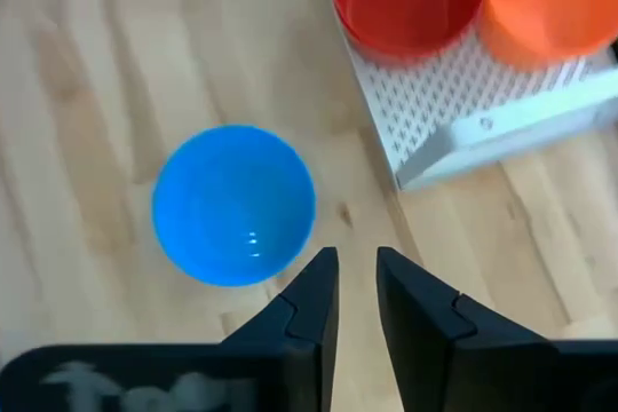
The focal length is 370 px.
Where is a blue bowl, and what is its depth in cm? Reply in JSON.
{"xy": [234, 190], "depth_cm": 31.9}
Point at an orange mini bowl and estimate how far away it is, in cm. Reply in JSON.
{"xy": [536, 32], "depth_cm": 33.0}
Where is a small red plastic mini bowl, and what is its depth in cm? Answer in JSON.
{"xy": [402, 30], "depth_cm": 32.7}
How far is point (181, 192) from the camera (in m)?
0.300
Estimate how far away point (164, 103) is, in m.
0.327
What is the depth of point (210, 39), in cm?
33.5
